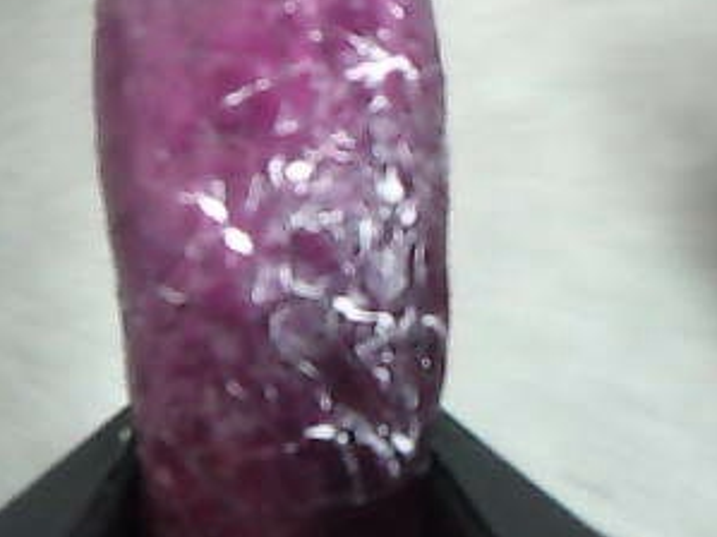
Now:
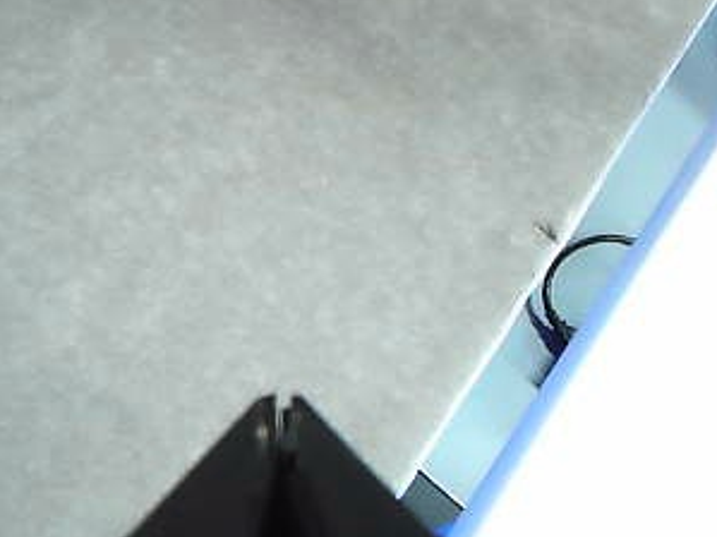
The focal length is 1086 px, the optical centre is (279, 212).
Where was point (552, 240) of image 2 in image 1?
out of view
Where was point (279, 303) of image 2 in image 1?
out of view
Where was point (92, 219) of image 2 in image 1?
out of view
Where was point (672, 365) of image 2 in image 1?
out of view
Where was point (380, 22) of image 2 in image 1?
out of view
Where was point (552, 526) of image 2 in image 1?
out of view
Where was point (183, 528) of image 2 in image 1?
on the gripper
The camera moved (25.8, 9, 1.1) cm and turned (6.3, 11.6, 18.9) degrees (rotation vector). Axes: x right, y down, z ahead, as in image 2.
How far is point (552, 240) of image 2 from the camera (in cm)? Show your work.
Match in image 1: out of view, so can't triangulate
Depth ~ 38.3 cm
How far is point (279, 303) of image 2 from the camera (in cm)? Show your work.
Match in image 1: out of view, so can't triangulate
Depth ~ 34.1 cm
